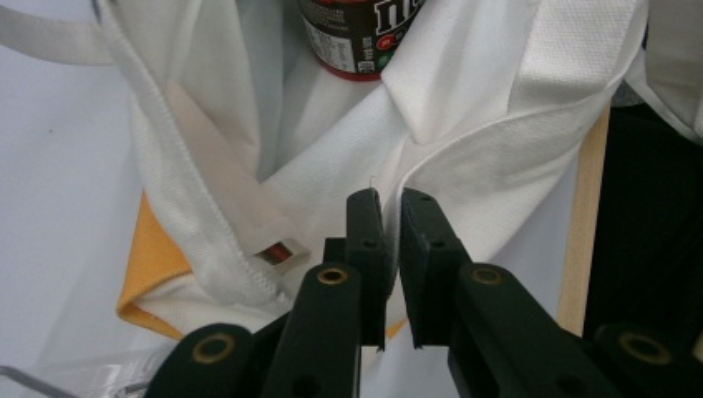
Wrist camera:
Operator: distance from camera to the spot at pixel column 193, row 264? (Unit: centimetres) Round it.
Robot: Looks like 10 centimetres.
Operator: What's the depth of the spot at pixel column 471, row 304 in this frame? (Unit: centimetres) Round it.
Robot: That's 6 centimetres.
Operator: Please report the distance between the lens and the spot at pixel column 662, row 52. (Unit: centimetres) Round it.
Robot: Close to 17 centimetres.
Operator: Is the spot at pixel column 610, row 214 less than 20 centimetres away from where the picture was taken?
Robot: No.
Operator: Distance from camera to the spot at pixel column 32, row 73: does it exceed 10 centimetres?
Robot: Yes.
